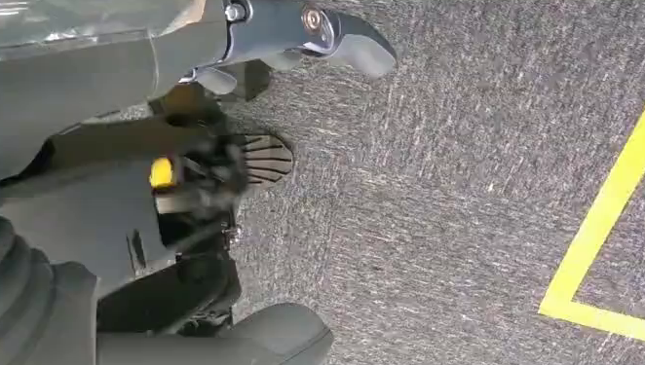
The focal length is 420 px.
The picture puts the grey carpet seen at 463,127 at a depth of 80.0 cm.
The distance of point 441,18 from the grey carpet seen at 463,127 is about 20.3 cm.
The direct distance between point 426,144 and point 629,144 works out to 35.1 cm.
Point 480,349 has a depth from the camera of 105.3 cm.
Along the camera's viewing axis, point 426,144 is 82.2 cm out.
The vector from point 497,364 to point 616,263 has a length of 36.7 cm.
